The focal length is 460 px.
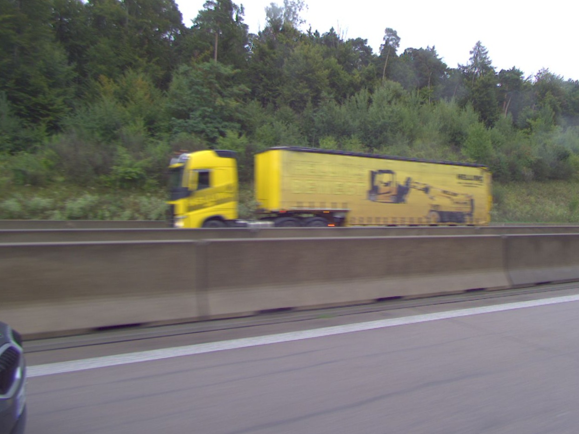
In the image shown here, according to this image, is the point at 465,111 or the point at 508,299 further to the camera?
the point at 465,111

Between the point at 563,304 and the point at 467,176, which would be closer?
the point at 563,304

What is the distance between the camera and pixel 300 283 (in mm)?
6877

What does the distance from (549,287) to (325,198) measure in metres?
12.4

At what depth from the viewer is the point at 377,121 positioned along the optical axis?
56.0m

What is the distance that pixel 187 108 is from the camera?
45.5 meters

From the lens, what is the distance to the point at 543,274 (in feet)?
29.8

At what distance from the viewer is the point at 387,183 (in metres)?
21.6

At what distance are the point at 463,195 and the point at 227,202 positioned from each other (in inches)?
511

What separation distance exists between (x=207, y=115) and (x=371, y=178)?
26.5 m

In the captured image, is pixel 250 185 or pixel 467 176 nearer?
pixel 250 185

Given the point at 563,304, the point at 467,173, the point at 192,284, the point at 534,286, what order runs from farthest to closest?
the point at 467,173
the point at 534,286
the point at 563,304
the point at 192,284

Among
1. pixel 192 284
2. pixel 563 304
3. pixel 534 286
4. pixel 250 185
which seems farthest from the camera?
pixel 250 185

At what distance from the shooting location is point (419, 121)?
193 ft

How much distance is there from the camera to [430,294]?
7.77 m

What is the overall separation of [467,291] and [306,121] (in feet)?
174

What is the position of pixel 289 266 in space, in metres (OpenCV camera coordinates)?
(0.00, 0.70, 6.77)

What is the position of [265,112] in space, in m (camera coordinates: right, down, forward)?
(-3.00, -12.64, 57.83)

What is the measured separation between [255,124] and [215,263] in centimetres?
4615

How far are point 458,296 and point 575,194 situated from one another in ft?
171

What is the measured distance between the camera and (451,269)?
26.9ft

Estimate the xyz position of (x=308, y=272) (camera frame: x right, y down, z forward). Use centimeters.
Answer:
(28, 80, 690)

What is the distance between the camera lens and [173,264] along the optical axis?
612 centimetres
